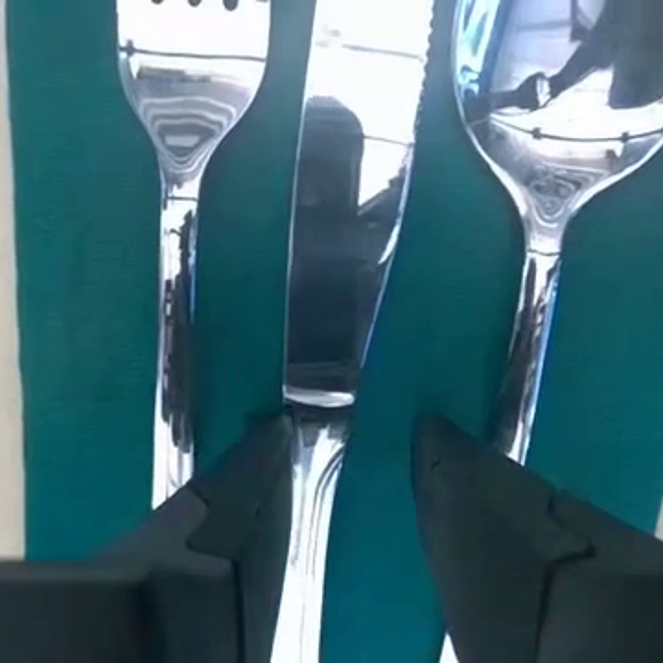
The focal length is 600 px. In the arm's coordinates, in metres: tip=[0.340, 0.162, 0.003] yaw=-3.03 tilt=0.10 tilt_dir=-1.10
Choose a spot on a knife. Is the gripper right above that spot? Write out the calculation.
Knife: pixel (326, 240)
Going straight down, the gripper lands at: (352, 432)
Offset right in the image ≈ -0.006 m
Offset up in the image ≈ 0.036 m
Image right, in the arm's axes = (cos(yaw), sin(yaw)) = (cos(-3.03), sin(-3.03)) = (-0.994, -0.111)
Image up, in the arm's axes = (-sin(yaw), cos(yaw)) = (0.111, -0.994)
Move = offset right × image right + offset up × image up = -0.006 × (-0.994, -0.111) + 0.036 × (0.111, -0.994) = (0.010, -0.035) m
Goal = tip + move = (0.340, 0.162) + (0.010, -0.035) = (0.350, 0.127) m
Length of the move = √(0.010² + (-0.035)²) = 0.036 m
Lined up (within 0.02 m)? 0.036 ≥ 0.02, so no
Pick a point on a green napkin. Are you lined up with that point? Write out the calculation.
Green napkin: pixel (78, 277)
Going straight down, the gripper lands at: (352, 432)
Offset right in the image ≈ -0.049 m
Offset up in the image ≈ 0.029 m
Image right, in the arm's axes = (cos(yaw), sin(yaw)) = (cos(-3.03), sin(-3.03)) = (-0.994, -0.111)
Image up, in the arm's axes = (-sin(yaw), cos(yaw)) = (0.111, -0.994)
Move = offset right × image right + offset up × image up = -0.049 × (-0.994, -0.111) + 0.029 × (0.111, -0.994) = (0.052, -0.023) m
Goal = tip + move = (0.340, 0.162) + (0.052, -0.023) = (0.392, 0.139) m
Length of the move = √(0.052² + (-0.023)²) = 0.057 m
Lined up (within 0.02 m)? 0.057 ≥ 0.02, so no
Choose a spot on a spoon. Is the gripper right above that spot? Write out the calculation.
Spoon: pixel (547, 127)
Going straight down, the gripper lands at: (352, 432)
Offset right in the image ≈ 0.029 m
Offset up in the image ≈ 0.054 m
Image right, in the arm's axes = (cos(yaw), sin(yaw)) = (cos(-3.03), sin(-3.03)) = (-0.994, -0.111)
Image up, in the arm's axes = (-sin(yaw), cos(yaw)) = (0.111, -0.994)
Move = offset right × image right + offset up × image up = 0.029 × (-0.994, -0.111) + 0.054 × (0.111, -0.994) = (-0.023, -0.057) m
Goal = tip + move = (0.340, 0.162) + (-0.023, -0.057) = (0.317, 0.105) m
Length of the move = √((-0.023)² + (-0.057)²) = 0.061 m
Lined up (within 0.02 m)? 0.061 ≥ 0.02, so no
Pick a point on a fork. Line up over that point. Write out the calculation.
Fork: pixel (192, 220)
Going straight down, the gripper lands at: (352, 432)
Offset right in the image ≈ -0.029 m
Offset up in the image ≈ 0.038 m
Image right, in the arm's axes = (cos(yaw), sin(yaw)) = (cos(-3.03), sin(-3.03)) = (-0.994, -0.111)
Image up, in the arm's axes = (-sin(yaw), cos(yaw)) = (0.111, -0.994)
Move = offset right × image right + offset up × image up = -0.029 × (-0.994, -0.111) + 0.038 × (0.111, -0.994) = (0.033, -0.035) m
Goal = tip + move = (0.340, 0.162) + (0.033, -0.035) = (0.373, 0.127) m
Length of the move = √(0.033² + (-0.035)²) = 0.048 m
Lined up already (within 0.02 m)? 0.048 ≥ 0.02, so no
